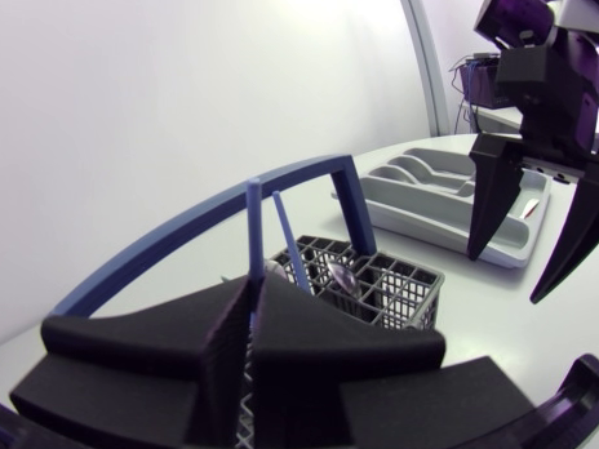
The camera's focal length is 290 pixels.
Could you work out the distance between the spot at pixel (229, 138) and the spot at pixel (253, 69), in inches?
roughly 7.7 in
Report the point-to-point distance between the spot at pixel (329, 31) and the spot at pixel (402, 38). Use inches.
roughly 18.6 in
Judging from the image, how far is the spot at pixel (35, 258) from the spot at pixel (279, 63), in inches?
roughly 30.0 in
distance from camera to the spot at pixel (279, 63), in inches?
roughly 27.5 in
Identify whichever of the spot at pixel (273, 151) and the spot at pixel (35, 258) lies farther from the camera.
the spot at pixel (273, 151)
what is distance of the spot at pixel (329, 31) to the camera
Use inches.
roughly 31.0 in
